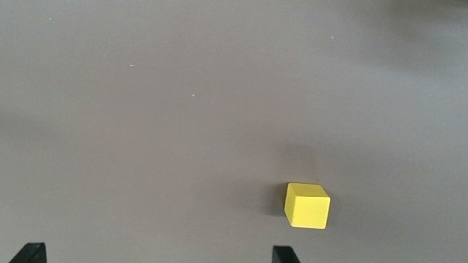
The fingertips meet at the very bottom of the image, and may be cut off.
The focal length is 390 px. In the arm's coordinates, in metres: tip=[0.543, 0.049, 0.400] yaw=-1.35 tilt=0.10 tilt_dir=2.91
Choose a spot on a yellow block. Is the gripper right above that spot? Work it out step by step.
Yellow block: pixel (308, 198)
Where the gripper would land: (190, 97)
Offset right in the picture ~ 0.168 m
Offset up in the picture ~ -0.139 m
Picture right, in the arm's axes = (cos(yaw), sin(yaw)) = (cos(-1.35), sin(-1.35)) = (0.219, -0.976)
Picture up, in the arm's axes = (-sin(yaw), cos(yaw)) = (0.976, 0.219)
Move = offset right * picture right + offset up * picture up = 0.168 * (0.219, -0.976) + (-0.139) * (0.976, 0.219) = (-0.099, -0.194) m
Goal = tip + move = (0.543, 0.049) + (-0.099, -0.194) = (0.444, -0.145) m
Distance to move = sqrt((-0.099)**2 + (-0.194)**2) = 0.218 m
Lined up (within 0.02 m)? 0.218 >= 0.02, so no
